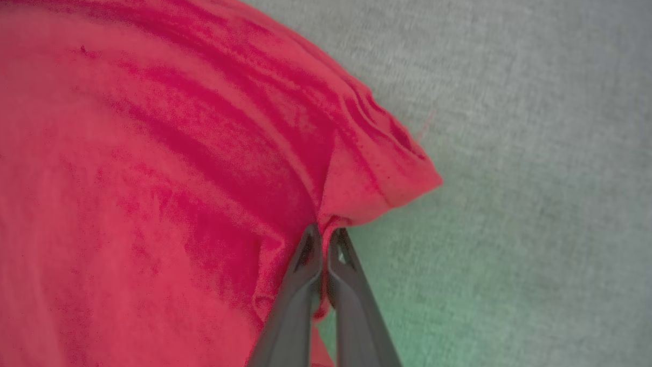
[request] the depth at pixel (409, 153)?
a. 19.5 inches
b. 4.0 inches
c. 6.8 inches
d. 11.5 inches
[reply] b.
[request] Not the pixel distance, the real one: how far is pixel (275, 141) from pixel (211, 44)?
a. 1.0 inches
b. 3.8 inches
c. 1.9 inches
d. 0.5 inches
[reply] c.
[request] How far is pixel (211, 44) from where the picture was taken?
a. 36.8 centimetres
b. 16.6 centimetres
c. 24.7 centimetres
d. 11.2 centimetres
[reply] d.
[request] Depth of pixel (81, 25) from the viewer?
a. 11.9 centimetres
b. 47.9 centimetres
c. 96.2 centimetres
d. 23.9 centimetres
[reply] a.
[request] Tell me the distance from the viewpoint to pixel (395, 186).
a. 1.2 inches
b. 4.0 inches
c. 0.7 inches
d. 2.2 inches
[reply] b.
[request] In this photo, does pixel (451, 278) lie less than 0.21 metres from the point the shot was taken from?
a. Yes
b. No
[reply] a.
